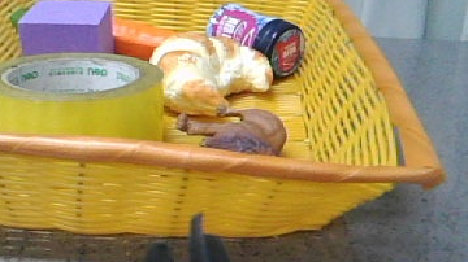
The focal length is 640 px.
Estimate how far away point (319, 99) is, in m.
0.457
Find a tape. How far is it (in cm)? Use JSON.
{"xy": [70, 94], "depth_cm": 34.5}
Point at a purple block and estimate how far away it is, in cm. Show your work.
Pixel: (64, 27)
Edge pixels: (18, 28), (113, 25)
Size in pixels = √((113 − 18)² + (28 − 25)²) = 95 px
Real size ≈ 7.4 cm
Distance from the camera = focal length × real size / size in pixels = 640 × 7.4 / 95 = 49.9 cm
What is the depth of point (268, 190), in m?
0.284
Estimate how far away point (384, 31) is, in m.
0.750
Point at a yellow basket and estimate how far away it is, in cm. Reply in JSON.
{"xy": [115, 186], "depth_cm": 28.5}
